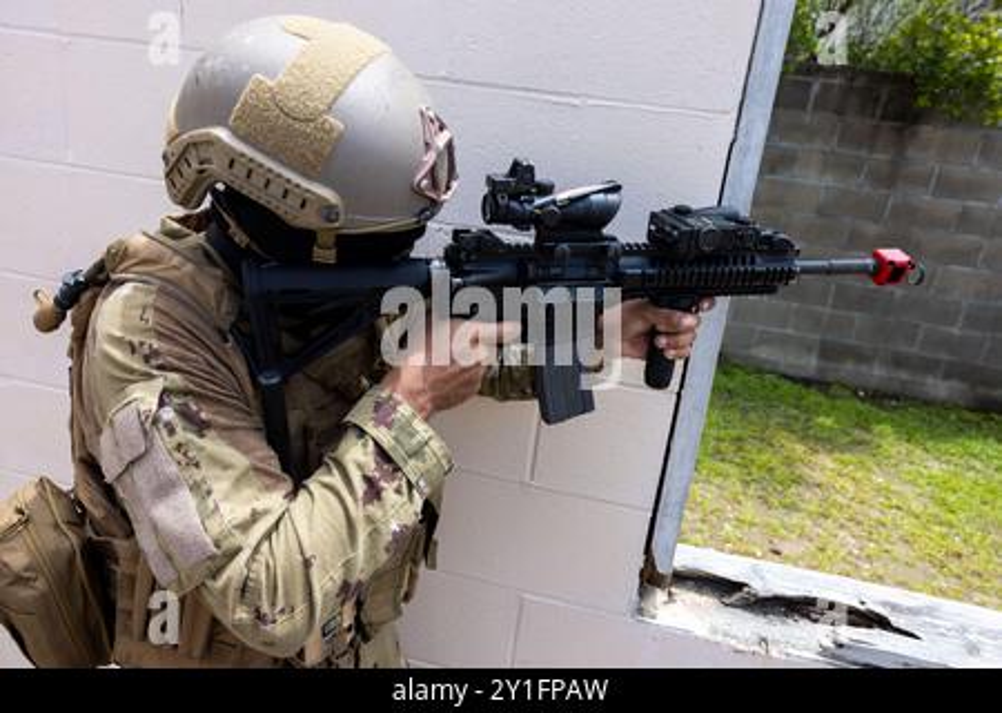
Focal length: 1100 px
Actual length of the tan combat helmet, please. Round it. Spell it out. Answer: Thirty-one centimetres
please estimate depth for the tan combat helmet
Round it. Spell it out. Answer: One hundred eighteen centimetres
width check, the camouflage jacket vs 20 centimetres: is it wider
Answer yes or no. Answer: Yes
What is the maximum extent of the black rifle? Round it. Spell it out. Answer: Seventy-nine centimetres
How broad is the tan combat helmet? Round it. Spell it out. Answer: Twenty-two centimetres
